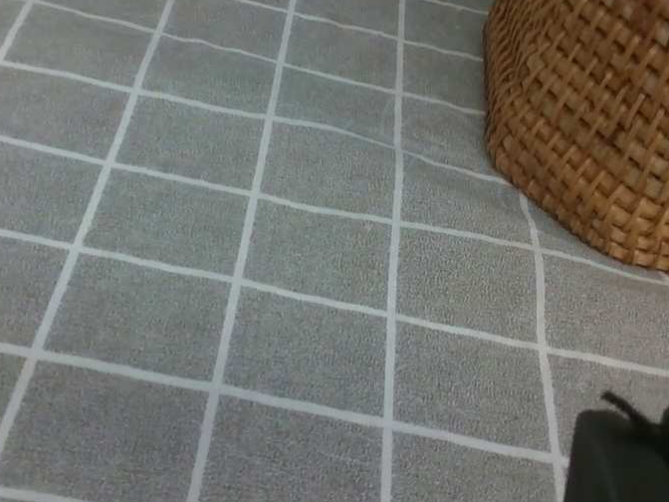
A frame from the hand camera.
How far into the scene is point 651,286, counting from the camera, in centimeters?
I'd estimate 31.0 cm.
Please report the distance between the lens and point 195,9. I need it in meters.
I'd say 0.360 m.
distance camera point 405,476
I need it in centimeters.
Looks like 23.6 cm.
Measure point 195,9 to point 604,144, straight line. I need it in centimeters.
I'd say 16.8 cm.
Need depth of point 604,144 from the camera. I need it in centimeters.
Roughly 30.0 cm from the viewpoint.
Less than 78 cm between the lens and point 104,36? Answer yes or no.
yes
